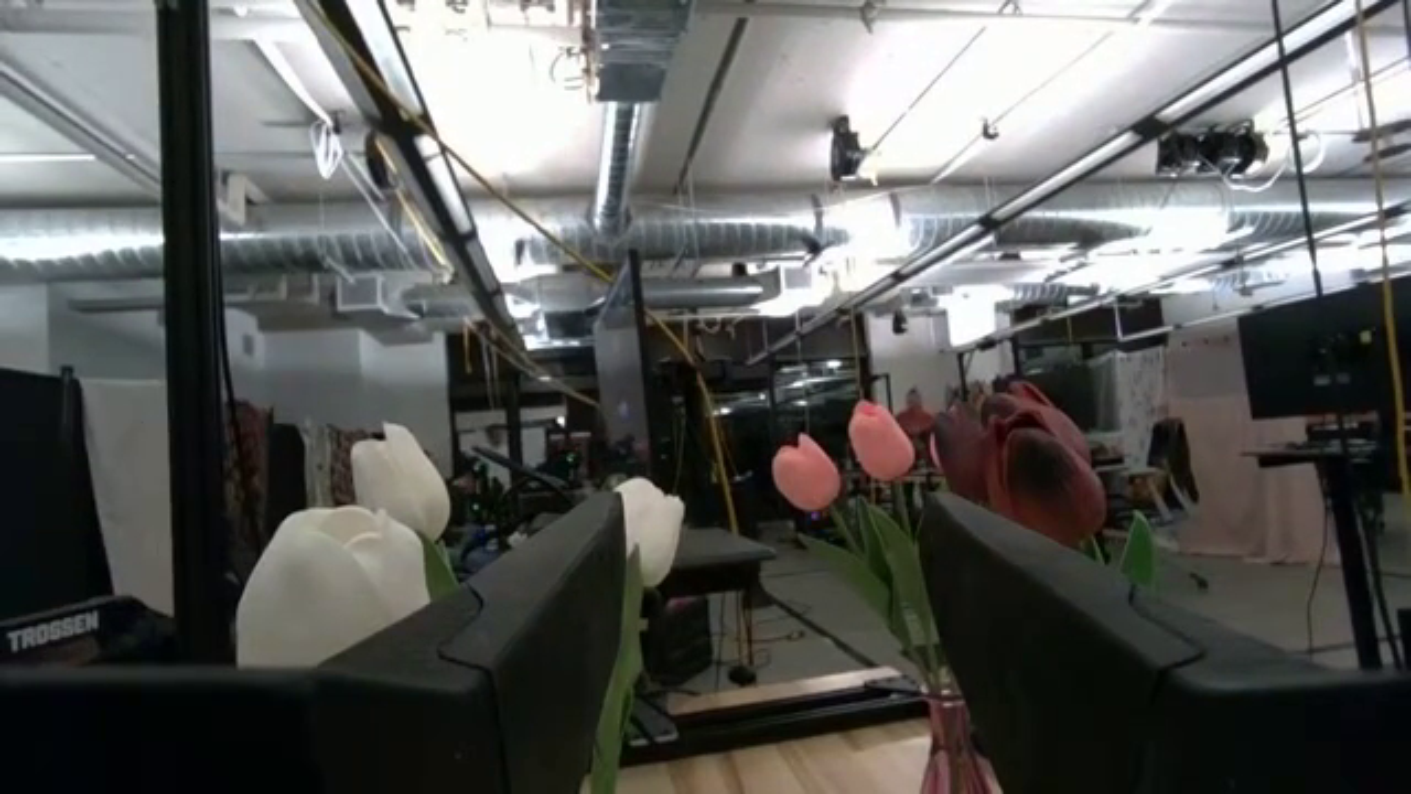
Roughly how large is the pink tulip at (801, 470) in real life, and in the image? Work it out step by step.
True size ≈ 4.5 cm
Edges: (780, 449), (831, 501)
Apparent size = √((831 − 780)² + (501 − 449)²) = 73 px
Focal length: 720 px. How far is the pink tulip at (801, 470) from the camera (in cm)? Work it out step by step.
Distance = focal length × true size ÷ apparent size = 720 × 4.5 ÷ 73 = 44.4 cm
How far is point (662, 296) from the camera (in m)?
5.641
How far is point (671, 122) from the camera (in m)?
4.258
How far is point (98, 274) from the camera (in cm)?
408.4
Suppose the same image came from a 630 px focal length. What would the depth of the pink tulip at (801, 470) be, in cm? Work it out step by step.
Distance = focal length × true size ÷ apparent size = 630 × 4.5 ÷ 73 = 38.8 cm
